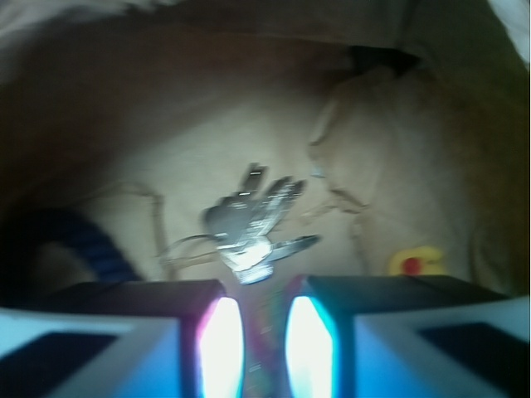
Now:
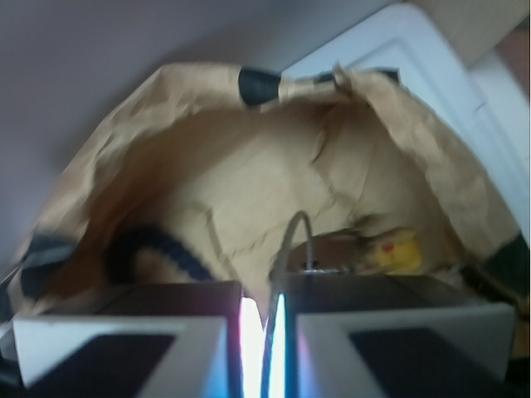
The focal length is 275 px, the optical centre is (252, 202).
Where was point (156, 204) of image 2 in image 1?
[81, 177]
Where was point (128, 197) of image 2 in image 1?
[39, 158]
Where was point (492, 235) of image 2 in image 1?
out of view
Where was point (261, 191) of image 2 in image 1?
[237, 178]
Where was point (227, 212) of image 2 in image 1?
[185, 202]
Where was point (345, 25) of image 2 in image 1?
out of view
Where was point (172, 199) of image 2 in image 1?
[106, 173]
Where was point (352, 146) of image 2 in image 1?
[364, 134]
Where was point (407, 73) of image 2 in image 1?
hidden
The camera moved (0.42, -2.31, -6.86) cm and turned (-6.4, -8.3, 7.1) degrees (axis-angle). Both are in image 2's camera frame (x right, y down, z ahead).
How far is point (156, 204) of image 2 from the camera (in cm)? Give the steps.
In image 1: (81, 177)
Lens distortion: small
Corrected for the turn = (81, 177) rotated by (6.4, 8.3, -7.1) degrees = (127, 166)
Parallax in y = 166 - 204 = -38 px
Pixels from centre = 166 - 202 = -36 px
Depth = (focal length * move down - pixels from centre * move ahead) / parallax = (275 * (-2.31) - (-36) * (-6.86)) / (-38) = (-635.25 - 246.96) / (-38) = -882.21 / (-38) = 23.2 cm
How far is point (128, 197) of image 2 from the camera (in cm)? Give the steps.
In image 1: (39, 158)
Lens distortion: too large to triangulate
Depth ~ 22.3 cm
